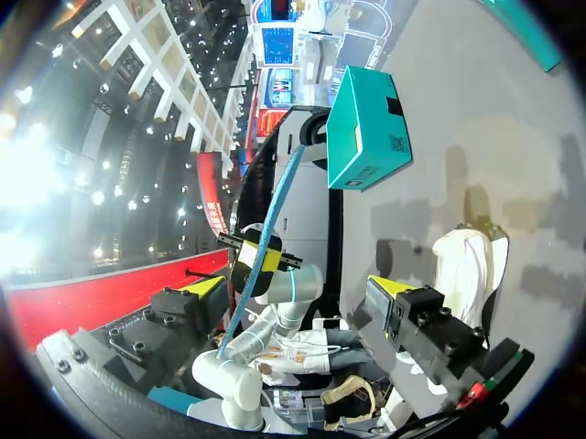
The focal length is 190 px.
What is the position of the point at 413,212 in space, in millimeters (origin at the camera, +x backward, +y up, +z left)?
(-407, -4, -278)

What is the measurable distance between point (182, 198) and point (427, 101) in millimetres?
7058

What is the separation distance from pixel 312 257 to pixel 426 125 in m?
2.487

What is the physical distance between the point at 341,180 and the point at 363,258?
0.320m

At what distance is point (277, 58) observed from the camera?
554.9 cm

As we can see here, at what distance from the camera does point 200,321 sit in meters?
0.071

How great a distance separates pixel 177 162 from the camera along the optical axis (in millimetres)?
5537

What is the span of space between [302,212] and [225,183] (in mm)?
4744

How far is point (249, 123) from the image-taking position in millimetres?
6996

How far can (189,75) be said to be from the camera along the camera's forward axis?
4.772m

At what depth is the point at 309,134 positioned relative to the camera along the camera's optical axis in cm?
288.5

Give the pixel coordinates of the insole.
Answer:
[472, 274]

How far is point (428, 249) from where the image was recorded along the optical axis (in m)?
0.339

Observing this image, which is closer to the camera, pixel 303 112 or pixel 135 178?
pixel 303 112

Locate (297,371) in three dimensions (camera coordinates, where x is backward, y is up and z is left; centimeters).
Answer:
(-110.0, -122.4, 0.1)

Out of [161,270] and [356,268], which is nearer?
[356,268]

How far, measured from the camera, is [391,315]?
0.078 meters

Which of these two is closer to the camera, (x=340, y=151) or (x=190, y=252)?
(x=340, y=151)
